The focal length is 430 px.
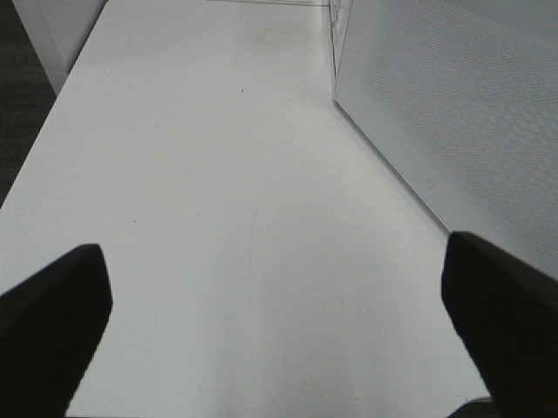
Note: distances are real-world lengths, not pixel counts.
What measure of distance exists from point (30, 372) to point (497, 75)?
1.113 feet

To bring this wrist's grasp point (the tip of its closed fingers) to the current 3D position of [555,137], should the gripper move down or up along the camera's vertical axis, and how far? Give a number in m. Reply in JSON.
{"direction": "up", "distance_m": 0.067}

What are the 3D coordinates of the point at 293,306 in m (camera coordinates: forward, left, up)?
(0.389, -0.015, -0.105)

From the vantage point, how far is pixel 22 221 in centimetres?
43.2

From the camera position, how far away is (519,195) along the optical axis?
0.338 metres

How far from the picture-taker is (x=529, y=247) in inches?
13.58

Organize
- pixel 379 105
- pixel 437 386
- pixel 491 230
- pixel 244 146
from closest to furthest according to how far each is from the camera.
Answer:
pixel 437 386, pixel 491 230, pixel 379 105, pixel 244 146

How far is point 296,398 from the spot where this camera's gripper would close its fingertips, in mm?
258

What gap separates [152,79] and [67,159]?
163 millimetres

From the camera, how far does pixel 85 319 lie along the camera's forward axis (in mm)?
109

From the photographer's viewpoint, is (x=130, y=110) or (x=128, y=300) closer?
(x=128, y=300)

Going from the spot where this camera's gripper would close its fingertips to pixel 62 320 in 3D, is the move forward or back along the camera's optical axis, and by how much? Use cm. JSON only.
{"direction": "back", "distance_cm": 2.2}

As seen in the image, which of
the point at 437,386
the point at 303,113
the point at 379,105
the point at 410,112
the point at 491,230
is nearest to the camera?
the point at 437,386

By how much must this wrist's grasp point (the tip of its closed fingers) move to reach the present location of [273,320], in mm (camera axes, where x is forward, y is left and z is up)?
(259, 3, -84)

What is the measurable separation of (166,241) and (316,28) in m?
0.428

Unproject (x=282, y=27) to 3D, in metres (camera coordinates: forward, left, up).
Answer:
(0.673, -0.009, 0.253)

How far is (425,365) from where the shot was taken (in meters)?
0.362

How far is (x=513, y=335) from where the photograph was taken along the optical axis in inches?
3.63

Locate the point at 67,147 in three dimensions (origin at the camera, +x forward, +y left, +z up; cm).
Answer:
(49.8, 24.1, 4.8)

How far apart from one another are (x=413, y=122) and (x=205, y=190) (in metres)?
0.227

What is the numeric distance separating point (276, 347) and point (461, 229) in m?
0.208

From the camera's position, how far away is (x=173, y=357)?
35.7 cm

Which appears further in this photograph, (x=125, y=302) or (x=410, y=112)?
(x=410, y=112)

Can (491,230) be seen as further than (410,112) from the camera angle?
No

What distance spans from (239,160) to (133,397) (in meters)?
0.261

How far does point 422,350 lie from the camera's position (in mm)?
370

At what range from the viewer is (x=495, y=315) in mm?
99
